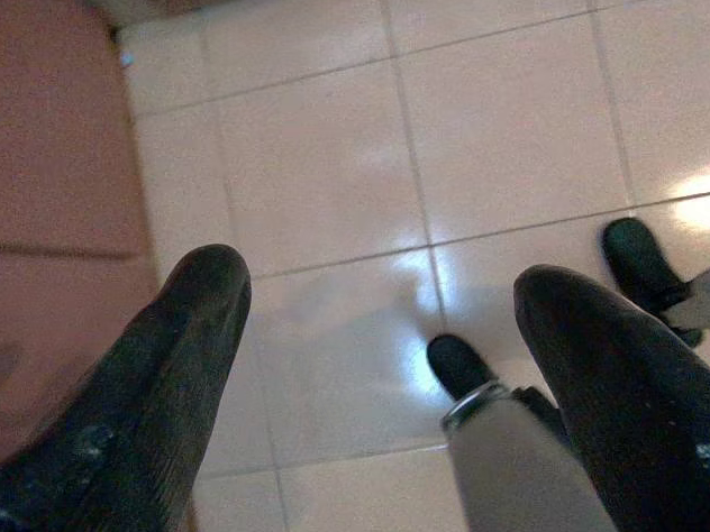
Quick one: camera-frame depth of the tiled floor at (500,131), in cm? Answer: I'd estimate 64.3 cm.
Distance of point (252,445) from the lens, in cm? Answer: Estimated at 69.5 cm.
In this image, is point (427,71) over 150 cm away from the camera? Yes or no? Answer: No.
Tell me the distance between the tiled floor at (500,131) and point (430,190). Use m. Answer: About 0.127 m.
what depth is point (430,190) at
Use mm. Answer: It's 658 mm away.
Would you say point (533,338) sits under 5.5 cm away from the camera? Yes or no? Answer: No.
